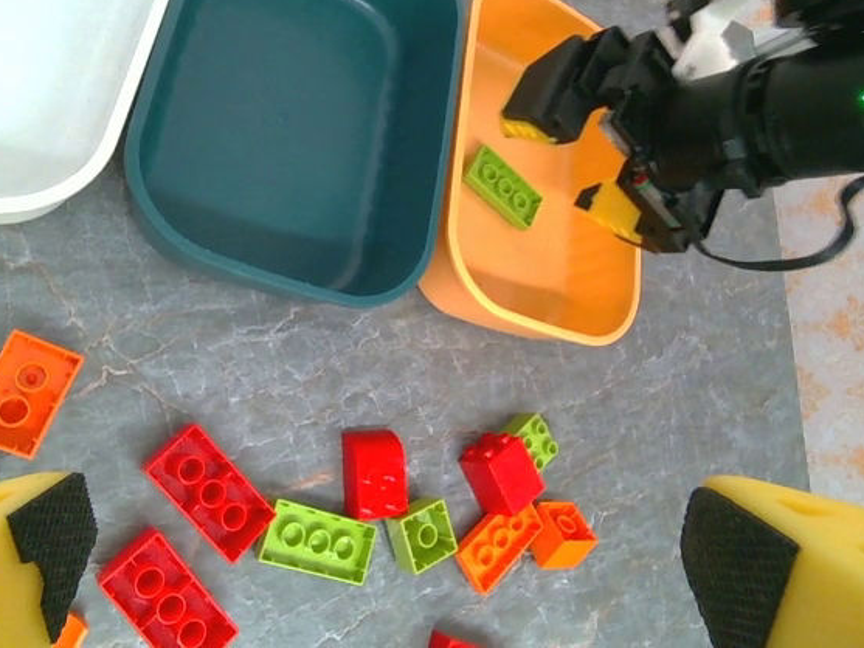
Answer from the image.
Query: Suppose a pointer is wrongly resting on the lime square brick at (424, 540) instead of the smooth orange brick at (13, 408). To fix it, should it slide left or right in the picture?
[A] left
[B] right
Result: A
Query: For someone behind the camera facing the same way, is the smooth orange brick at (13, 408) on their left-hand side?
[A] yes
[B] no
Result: A
